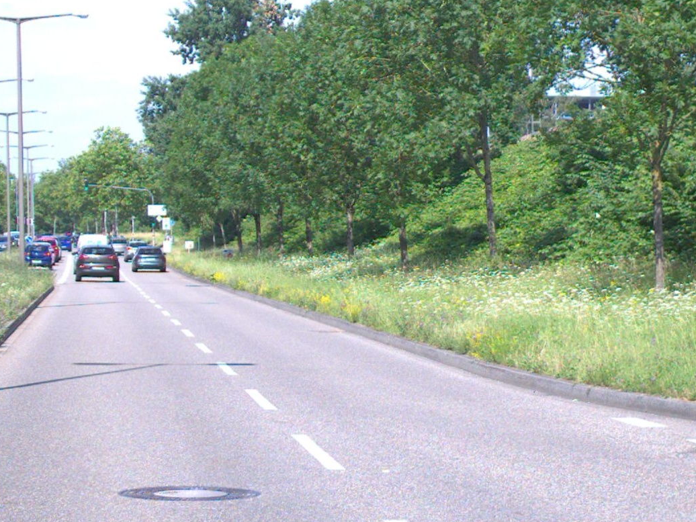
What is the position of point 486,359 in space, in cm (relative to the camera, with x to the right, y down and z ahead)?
(174, 123, 2887)

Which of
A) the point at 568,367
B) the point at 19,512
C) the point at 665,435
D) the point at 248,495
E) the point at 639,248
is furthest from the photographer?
the point at 639,248

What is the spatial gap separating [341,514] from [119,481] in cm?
201

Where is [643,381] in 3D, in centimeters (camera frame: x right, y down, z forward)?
(288, 117, 2242)

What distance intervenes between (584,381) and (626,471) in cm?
868

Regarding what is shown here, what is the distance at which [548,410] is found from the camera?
21.0 metres

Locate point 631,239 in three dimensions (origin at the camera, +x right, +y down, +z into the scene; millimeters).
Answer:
(5506, -419, 44604)

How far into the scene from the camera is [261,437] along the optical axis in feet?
57.7

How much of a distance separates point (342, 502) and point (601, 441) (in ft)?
16.1

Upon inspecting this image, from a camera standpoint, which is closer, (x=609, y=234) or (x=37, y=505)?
(x=37, y=505)

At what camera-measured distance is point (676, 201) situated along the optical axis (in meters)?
45.6

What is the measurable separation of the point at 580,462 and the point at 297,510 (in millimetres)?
3694

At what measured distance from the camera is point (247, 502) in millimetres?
13119

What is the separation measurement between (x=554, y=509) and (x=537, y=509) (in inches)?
4.8

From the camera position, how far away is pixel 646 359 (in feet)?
75.6

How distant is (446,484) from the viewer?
47.2ft

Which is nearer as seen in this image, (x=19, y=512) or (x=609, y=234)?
(x=19, y=512)

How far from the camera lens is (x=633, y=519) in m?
12.5

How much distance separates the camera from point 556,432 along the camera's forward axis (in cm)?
1842

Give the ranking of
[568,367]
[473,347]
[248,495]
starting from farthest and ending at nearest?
1. [473,347]
2. [568,367]
3. [248,495]

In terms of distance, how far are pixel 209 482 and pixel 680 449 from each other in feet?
14.2

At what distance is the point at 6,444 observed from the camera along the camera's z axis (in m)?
16.7
